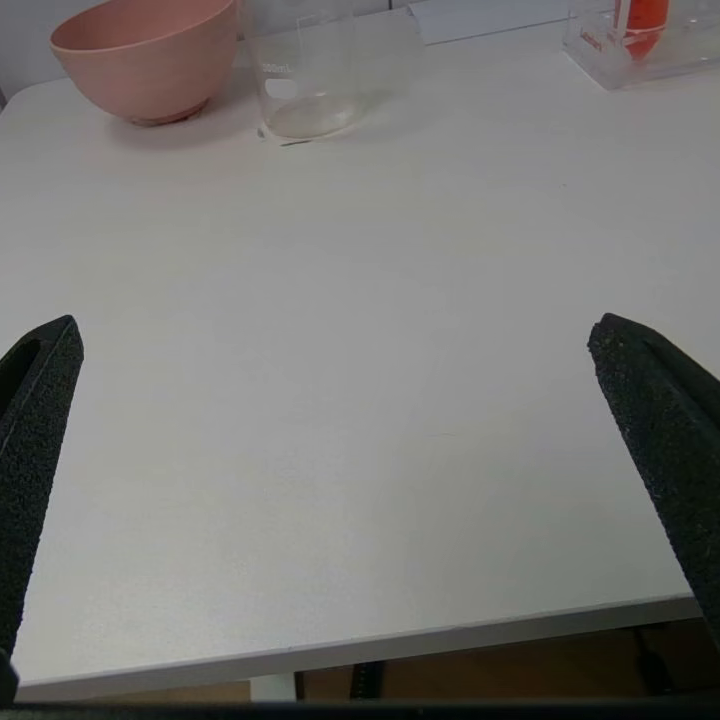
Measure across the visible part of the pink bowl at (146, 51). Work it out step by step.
Actual size ~ 12.5 cm
Edge pixels: (61, 62), (231, 62)
Size in the image = 231 - 61 = 170 px
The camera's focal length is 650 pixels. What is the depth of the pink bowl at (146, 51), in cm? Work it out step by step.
Depth = focal length * actual size / size in the image = 650 * 12.5 / 170 = 47.8 cm
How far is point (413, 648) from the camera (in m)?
0.212
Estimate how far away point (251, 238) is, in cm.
37.9
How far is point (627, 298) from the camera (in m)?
0.293
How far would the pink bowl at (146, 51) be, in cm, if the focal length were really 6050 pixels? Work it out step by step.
Depth = focal length * actual size / size in the image = 6050 * 12.5 / 170 = 444.9 cm
